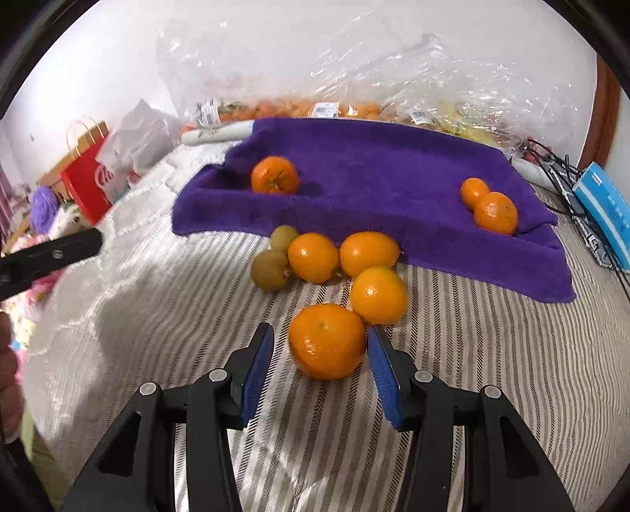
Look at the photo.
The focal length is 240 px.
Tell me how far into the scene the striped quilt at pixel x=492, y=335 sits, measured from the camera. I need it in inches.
About 5.1 in
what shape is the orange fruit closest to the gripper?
roughly round
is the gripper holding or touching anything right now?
It doesn't appear to be holding anything; the jaws are open with an orange fruit just ahead of them.
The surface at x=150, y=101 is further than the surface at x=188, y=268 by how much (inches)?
About 10.1 in
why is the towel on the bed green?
it's not green, it's purple
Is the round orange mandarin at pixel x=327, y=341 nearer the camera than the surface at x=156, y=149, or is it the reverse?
The round orange mandarin at pixel x=327, y=341
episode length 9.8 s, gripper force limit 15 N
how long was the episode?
9.8 s
